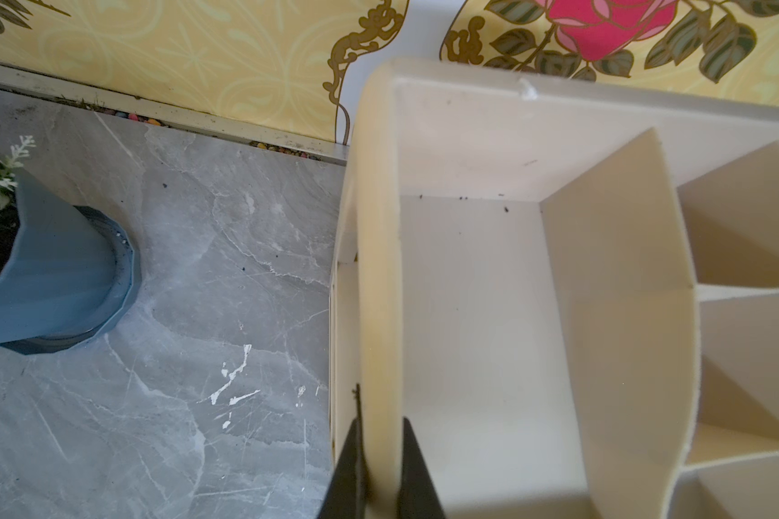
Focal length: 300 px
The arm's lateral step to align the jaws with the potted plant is 8.9 inches to the left.
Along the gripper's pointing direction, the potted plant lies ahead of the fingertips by 4.7 inches.
